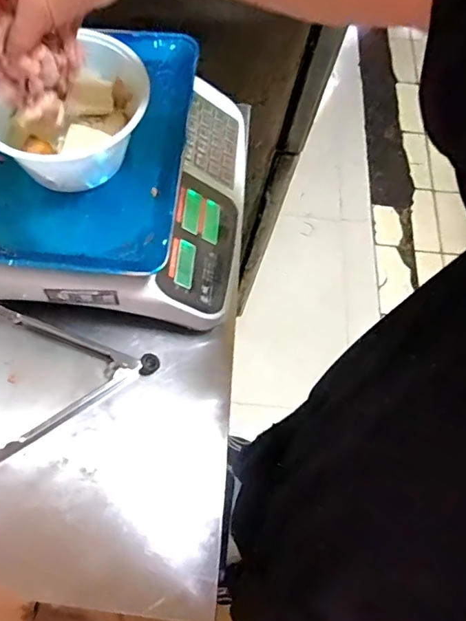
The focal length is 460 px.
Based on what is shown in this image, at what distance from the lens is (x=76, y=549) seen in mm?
416

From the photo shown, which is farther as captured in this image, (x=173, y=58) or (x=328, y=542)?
(x=173, y=58)

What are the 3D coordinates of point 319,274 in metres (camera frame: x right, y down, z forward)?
(0.315, -0.123, 1.870)

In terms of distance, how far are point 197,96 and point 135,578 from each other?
568 millimetres

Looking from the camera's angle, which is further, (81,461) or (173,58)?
(173,58)

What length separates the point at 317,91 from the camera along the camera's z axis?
2.923ft

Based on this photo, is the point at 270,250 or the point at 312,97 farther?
the point at 270,250

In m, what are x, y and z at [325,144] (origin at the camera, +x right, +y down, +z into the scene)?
(0.355, -0.659, 2.059)

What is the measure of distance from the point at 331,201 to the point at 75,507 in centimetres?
178.4

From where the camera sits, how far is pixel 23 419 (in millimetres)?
469

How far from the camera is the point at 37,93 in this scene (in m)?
0.391

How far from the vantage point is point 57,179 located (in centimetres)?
45.9

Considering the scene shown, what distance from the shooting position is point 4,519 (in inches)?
16.18

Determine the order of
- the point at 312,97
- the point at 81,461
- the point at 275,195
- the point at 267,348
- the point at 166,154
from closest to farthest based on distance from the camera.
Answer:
1. the point at 81,461
2. the point at 166,154
3. the point at 312,97
4. the point at 275,195
5. the point at 267,348

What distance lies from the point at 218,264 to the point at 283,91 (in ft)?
1.469

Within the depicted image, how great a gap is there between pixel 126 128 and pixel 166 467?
1.136ft

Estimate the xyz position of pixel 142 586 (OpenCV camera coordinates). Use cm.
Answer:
(-8.8, 27.2, 41.5)

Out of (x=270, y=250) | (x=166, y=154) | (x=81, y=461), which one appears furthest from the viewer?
(x=270, y=250)

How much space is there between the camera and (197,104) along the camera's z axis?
2.014 feet

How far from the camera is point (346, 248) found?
195.1 cm

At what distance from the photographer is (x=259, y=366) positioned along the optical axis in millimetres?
1624

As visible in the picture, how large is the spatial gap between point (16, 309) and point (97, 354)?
0.348 ft

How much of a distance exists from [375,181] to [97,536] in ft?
6.448
